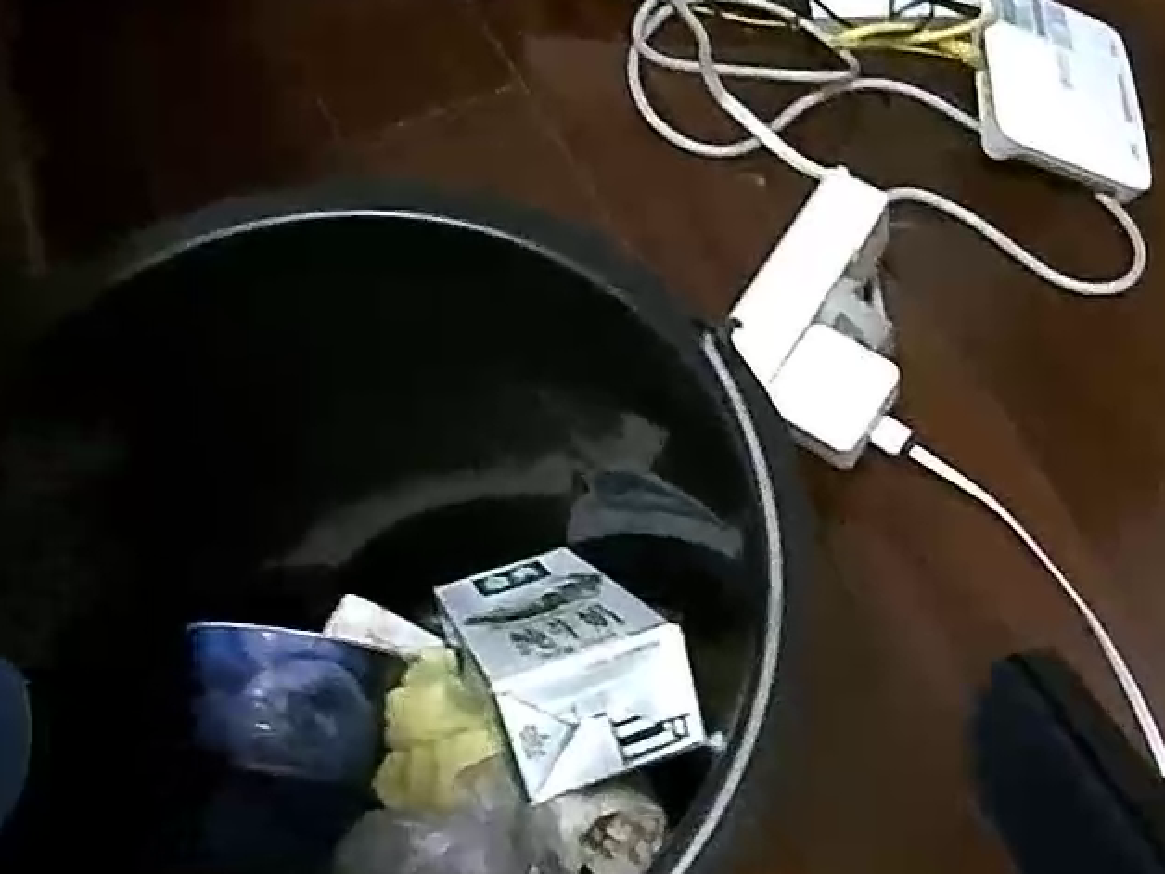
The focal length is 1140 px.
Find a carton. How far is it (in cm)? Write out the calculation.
Pixel: (579, 667)
Opposite edges: (494, 695), (676, 625)
Size in pixels = sqrt((676 - 494)**2 + (695 - 625)**2) = 195 px
Physical size ~ 5.2 cm
Distance = focal length * physical size / size in pixels = 1140 * 5.2 / 195 = 30.4 cm
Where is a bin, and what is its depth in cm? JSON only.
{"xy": [774, 518], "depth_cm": 24.7}
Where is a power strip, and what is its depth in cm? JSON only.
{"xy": [830, 314], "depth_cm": 51.6}
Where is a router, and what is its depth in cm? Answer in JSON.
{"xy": [1062, 91], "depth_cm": 61.1}
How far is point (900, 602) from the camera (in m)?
0.485
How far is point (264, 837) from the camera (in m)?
0.365
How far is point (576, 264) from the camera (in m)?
0.303
